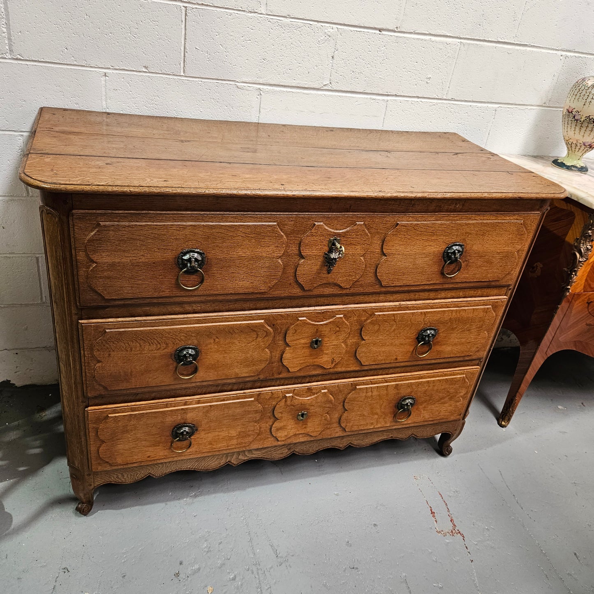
Q1. Camera distance of the oak chest of drawers at pixel <269, 286>?
A1. ~1.88 meters

Q2. If you stretched a string from the bottom drawer at pixel <271, 417> straight to the oak chest of drawers at pixel <269, 286>, how long would it be?
A2. ~0.41 meters

Q3. What distance is there between the middle drawer at pixel <282, 342> and the brass hardware at pixel <190, 265>?
A3. ~0.34 meters

Q4. please estimate depth for the bottom drawer at pixel <271, 417>
A4. ~2.10 meters

